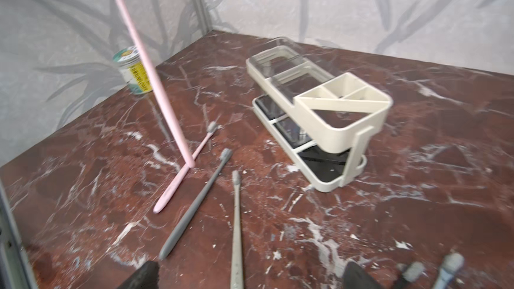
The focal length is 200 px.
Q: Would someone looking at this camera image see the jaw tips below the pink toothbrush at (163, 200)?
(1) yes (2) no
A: 1
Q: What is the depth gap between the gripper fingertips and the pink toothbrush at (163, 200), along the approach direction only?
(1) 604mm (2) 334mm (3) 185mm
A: 3
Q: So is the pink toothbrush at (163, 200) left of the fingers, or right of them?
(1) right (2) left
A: 2
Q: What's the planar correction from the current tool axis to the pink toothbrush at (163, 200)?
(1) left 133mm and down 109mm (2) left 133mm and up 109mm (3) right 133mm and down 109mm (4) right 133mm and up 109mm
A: 1
